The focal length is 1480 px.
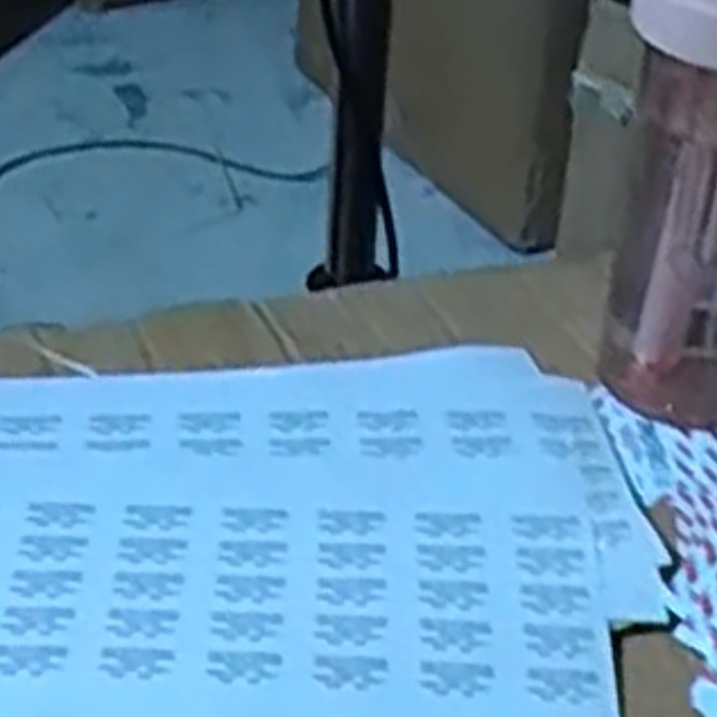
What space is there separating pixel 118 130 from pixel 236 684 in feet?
6.895

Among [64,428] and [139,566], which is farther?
[64,428]

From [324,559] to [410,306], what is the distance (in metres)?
0.176

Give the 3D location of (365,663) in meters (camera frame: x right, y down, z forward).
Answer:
(0.002, 0.095, 0.455)

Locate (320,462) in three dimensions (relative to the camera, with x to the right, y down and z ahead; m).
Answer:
(-0.014, 0.038, 0.535)

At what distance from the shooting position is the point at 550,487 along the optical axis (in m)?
0.521

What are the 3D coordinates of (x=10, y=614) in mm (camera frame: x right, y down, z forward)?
(-111, 81, 464)

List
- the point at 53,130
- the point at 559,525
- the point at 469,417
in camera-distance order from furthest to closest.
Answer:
the point at 53,130, the point at 469,417, the point at 559,525

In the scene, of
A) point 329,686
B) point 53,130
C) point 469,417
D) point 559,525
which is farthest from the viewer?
point 53,130

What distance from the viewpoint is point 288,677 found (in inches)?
17.71

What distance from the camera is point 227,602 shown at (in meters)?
0.471

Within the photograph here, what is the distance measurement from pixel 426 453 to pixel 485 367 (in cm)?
6.2

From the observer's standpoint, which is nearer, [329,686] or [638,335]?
[329,686]

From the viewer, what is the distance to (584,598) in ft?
1.578

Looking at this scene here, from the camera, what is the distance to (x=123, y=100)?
2523mm

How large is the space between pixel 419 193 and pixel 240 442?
1.806 meters

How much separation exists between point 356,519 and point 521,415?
0.089 metres

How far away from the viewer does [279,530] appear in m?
0.499

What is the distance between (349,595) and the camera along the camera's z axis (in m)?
0.476

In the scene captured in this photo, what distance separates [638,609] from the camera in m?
0.478

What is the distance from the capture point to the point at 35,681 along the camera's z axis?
44.2cm

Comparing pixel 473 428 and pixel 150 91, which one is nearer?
pixel 473 428

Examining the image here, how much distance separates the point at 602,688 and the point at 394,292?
0.759ft
